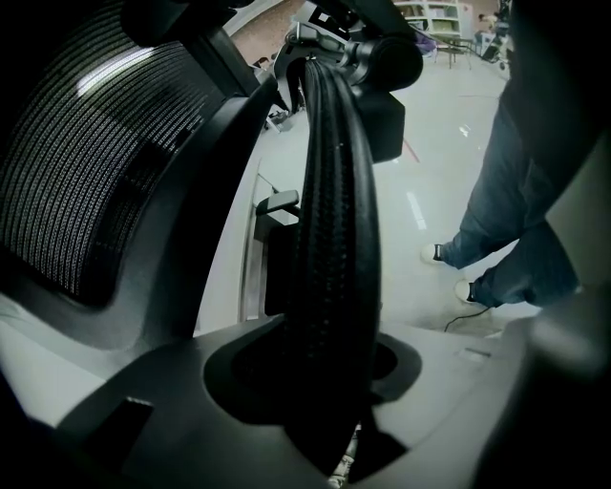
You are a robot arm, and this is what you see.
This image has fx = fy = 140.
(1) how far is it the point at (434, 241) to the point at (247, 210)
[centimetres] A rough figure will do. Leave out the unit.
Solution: 118
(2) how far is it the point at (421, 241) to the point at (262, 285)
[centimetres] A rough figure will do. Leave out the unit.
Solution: 118
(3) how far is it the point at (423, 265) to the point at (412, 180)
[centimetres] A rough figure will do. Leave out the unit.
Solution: 70
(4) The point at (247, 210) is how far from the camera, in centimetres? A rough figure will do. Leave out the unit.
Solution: 65
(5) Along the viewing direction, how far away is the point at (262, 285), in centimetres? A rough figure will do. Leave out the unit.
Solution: 100
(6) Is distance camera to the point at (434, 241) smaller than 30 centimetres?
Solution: No.
